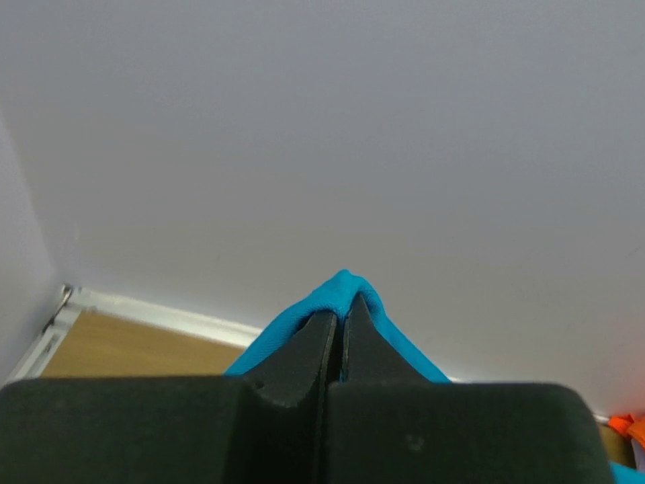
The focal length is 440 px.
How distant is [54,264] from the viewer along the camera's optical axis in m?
0.610

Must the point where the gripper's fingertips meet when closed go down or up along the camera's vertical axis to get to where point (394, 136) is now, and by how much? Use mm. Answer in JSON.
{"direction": "up", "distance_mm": 119}

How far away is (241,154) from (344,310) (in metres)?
0.350

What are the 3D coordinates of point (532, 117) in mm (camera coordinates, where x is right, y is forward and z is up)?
(185, 370, 110)

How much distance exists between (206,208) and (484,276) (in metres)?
0.332

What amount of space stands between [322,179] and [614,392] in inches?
22.45

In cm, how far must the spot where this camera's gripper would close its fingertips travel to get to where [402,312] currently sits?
44.5

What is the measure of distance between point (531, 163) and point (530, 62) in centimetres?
9.8

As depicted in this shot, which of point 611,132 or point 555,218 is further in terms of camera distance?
point 555,218

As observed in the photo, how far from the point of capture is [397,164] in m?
0.424

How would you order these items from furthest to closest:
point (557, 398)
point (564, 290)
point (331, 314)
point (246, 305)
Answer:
point (246, 305) > point (564, 290) > point (331, 314) > point (557, 398)

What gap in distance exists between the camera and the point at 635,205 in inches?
16.20

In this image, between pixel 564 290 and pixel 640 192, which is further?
pixel 564 290

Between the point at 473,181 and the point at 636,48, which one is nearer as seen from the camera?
the point at 636,48

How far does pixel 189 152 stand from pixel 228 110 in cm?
6.8

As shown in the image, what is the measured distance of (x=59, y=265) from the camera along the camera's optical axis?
61.1cm

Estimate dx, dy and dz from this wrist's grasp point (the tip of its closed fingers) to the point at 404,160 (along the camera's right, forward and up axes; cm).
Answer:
(7.1, 27.1, 10.0)

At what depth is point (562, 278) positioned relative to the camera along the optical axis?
492 mm

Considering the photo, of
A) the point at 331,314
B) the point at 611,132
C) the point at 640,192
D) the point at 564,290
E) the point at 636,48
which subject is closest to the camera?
the point at 331,314

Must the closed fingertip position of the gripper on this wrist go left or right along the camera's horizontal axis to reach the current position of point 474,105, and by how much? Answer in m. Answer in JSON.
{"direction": "right", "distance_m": 0.125}

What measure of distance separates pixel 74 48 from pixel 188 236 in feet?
0.721

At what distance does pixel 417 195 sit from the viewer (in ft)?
1.460

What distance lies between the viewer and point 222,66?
38.7cm

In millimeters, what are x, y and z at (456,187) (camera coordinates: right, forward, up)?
(135, 430, 55)

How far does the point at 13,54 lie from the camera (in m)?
0.414

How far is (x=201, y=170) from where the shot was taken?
0.466 m

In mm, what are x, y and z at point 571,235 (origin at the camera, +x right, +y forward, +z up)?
(269, 448, 7)
